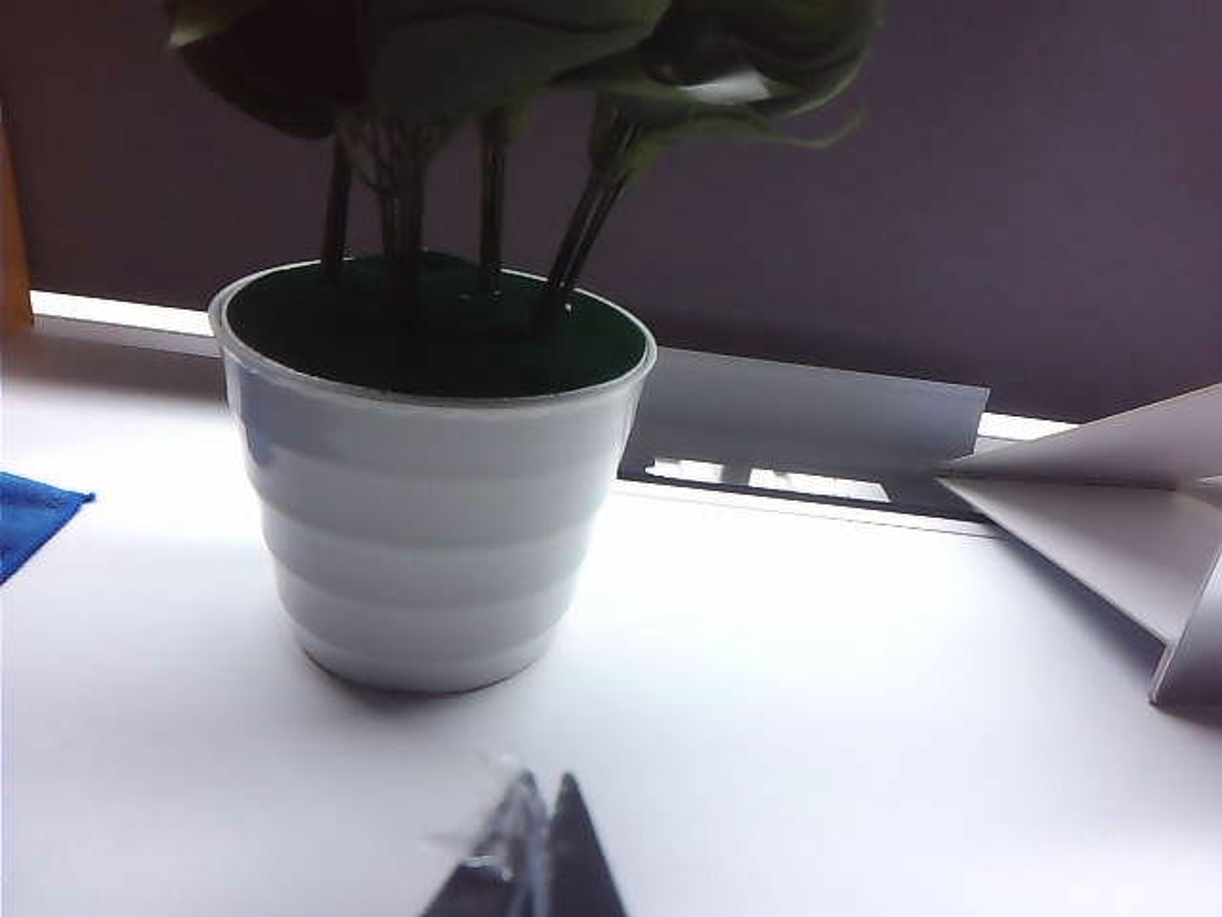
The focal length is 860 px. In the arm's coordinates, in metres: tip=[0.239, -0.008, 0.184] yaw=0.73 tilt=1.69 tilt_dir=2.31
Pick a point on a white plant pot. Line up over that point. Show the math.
White plant pot: pixel (430, 518)
Going straight down, the gripper lands: below the picture
Error right in the picture ≈ -0.051 m
Error up in the picture ≈ 0.186 m
Picture right, in the arm's axes = (cos(yaw), sin(yaw)) = (cos(0.73), sin(0.73)) = (0.745, 0.667)
Picture up, in the arm's axes = (-sin(yaw), cos(yaw)) = (-0.667, 0.745)
Move = error right × picture right + error up × picture up = -0.051 × (0.745, 0.667) + 0.186 × (-0.667, 0.745) = (-0.162, 0.105) m
Target = tip + move = (0.239, -0.008) + (-0.162, 0.105) = (0.077, 0.097) m
Distance to move = √((-0.162)² + 0.105²) = 0.193 m
Already lined up (within 0.02 m)? 0.193 ≥ 0.02, so no
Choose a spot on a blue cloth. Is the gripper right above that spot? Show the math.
Blue cloth: pixel (29, 518)
Going straight down, the gripper lands: below the picture
Error right in the picture ≈ -0.256 m
Error up in the picture ≈ 0.287 m
Picture right, in the arm's axes = (cos(yaw), sin(yaw)) = (cos(0.73), sin(0.73)) = (0.745, 0.667)
Picture up, in the arm's axes = (-sin(yaw), cos(yaw)) = (-0.667, 0.745)
Move = error right × picture right + error up × picture up = -0.256 × (0.745, 0.667) + 0.287 × (-0.667, 0.745) = (-0.382, 0.043) m
Target = tip + move = (0.239, -0.008) + (-0.382, 0.043) = (-0.143, 0.035) m
Distance to move = √((-0.382)² + 0.043²) = 0.384 m
Lined up (within 0.02 m)? 0.384 ≥ 0.02, so no
